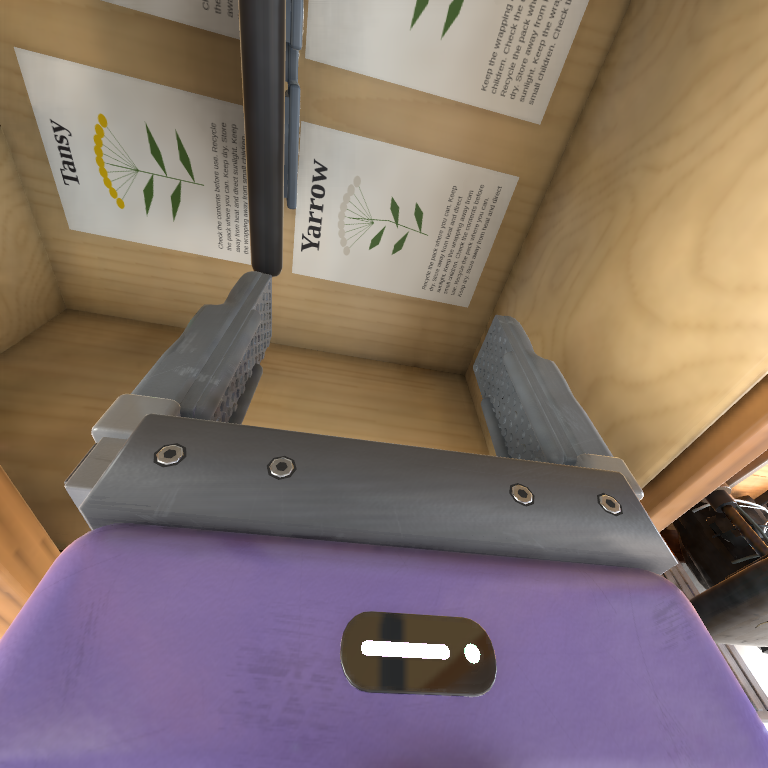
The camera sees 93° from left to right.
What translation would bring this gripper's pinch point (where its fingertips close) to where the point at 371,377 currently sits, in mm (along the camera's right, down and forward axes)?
(-10, 19, 169)

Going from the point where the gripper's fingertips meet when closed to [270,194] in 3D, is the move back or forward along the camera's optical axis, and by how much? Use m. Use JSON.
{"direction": "back", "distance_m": 0.019}

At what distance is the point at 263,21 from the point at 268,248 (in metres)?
0.066

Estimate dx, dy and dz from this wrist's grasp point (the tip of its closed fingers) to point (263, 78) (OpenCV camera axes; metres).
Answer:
(-0.036, -0.069, -0.041)

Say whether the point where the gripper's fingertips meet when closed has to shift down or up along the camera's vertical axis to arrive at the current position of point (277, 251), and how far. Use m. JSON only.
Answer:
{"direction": "up", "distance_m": 0.030}

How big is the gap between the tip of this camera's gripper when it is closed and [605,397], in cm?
11.2

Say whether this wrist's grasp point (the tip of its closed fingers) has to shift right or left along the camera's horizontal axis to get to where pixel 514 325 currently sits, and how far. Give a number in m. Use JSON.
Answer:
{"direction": "right", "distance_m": 0.052}

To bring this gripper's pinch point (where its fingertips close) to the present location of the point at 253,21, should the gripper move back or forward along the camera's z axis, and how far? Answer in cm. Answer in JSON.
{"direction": "back", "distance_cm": 4.9}

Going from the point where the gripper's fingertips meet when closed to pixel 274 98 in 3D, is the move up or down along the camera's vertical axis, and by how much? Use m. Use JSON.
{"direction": "up", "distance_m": 0.066}

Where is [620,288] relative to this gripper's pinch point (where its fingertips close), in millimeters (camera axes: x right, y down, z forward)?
(113, -21, 21)

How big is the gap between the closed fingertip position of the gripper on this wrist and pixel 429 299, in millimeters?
164

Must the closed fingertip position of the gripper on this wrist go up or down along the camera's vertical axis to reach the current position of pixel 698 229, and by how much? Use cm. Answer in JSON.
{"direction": "up", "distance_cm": 3.4}

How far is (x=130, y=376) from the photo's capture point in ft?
0.854

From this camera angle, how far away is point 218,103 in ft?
0.724

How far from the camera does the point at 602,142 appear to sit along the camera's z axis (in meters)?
0.202

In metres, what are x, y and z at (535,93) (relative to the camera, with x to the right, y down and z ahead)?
(0.092, -0.177, 0.220)

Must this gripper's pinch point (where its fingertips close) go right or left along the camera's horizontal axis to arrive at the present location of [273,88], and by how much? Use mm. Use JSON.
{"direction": "left", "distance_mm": 34}

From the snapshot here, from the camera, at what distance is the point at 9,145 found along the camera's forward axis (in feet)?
0.763
